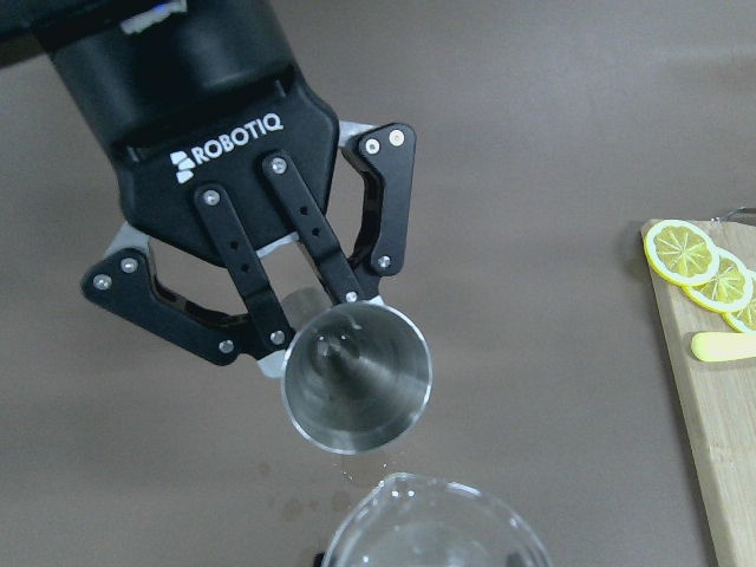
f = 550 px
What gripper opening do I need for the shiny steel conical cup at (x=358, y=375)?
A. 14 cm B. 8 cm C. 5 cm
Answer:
C.
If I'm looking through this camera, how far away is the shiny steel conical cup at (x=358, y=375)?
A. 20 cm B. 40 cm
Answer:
A.
